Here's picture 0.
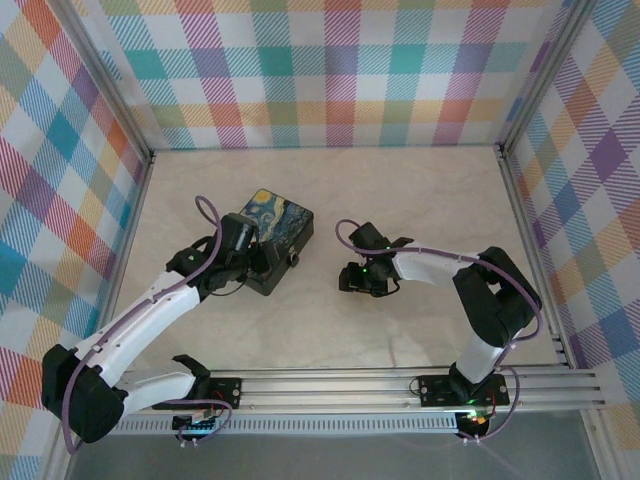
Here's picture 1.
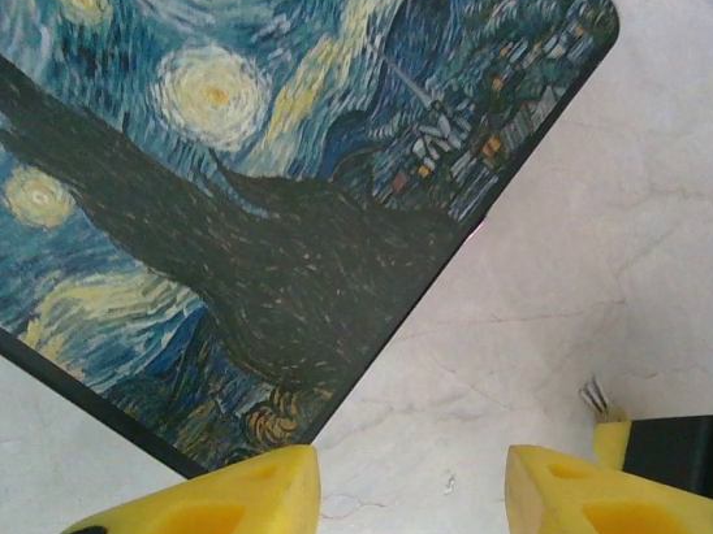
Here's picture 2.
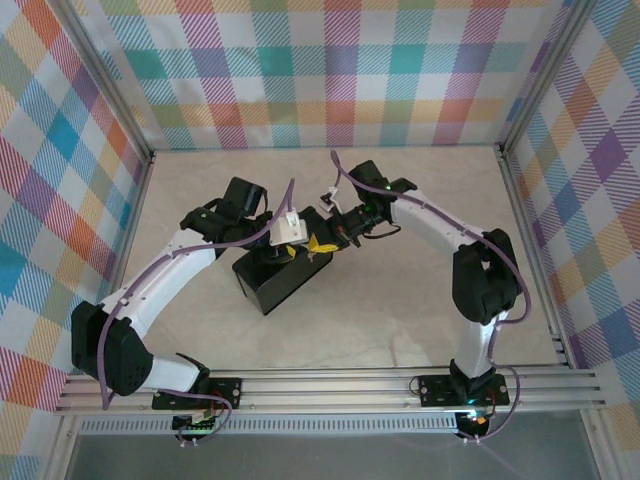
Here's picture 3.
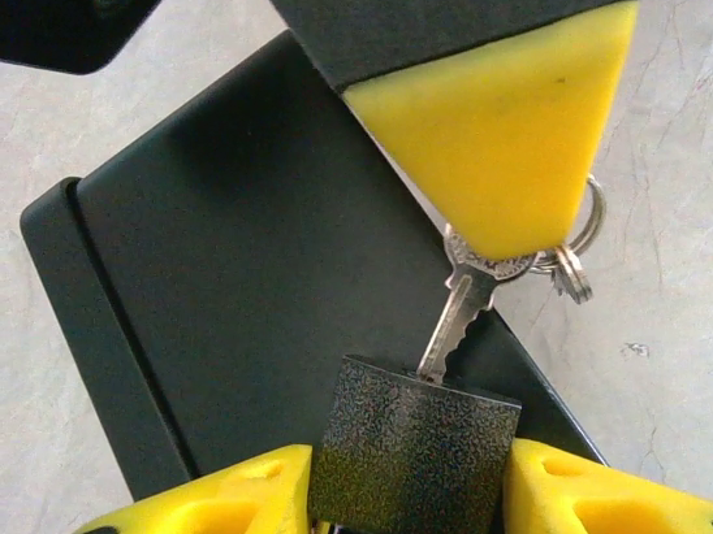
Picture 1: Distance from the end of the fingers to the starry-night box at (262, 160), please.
10.3 centimetres.
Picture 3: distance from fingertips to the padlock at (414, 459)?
1.2 centimetres.
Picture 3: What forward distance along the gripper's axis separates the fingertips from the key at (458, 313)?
1.6 centimetres.
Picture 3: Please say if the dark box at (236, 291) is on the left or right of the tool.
Left.
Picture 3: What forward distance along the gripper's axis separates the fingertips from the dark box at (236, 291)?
3.2 centimetres.
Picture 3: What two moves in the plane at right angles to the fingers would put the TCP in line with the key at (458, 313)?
Right: 0.9 centimetres, up: 2.4 centimetres.
